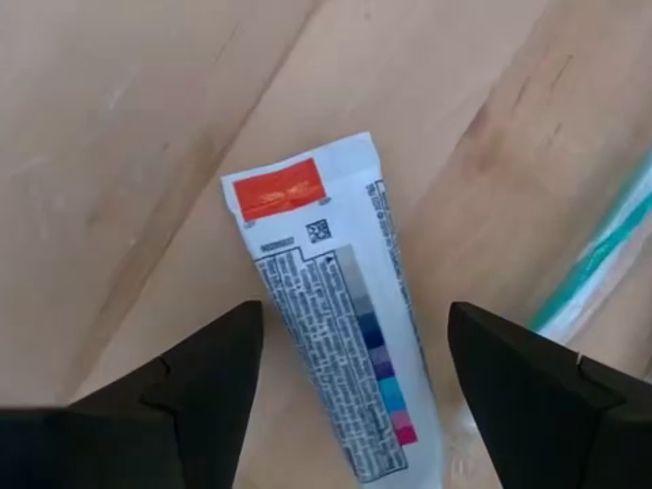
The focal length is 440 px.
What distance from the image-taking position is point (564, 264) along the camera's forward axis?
0.110 metres

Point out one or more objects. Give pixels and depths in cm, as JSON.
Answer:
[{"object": "white toothpaste tube", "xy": [329, 306], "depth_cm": 9.1}, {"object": "wrapped green toothbrush", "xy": [621, 223], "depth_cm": 10.8}]

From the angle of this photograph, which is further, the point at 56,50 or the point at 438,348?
the point at 438,348

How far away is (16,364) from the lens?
0.311 feet

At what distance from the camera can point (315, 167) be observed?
93 mm

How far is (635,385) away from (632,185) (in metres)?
0.064

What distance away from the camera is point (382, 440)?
9.1cm

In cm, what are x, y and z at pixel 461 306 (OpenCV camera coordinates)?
(3.1, 1.4, 10.2)

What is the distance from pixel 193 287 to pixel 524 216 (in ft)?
0.261

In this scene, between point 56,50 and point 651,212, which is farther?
point 651,212

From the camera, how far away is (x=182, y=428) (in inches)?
2.40

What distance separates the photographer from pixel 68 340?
0.314 feet

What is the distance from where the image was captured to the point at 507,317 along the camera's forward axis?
0.360 feet

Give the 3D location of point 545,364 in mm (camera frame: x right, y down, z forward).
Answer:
(35, 19, 71)

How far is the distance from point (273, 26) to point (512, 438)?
93mm

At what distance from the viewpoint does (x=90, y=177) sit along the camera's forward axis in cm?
9.1
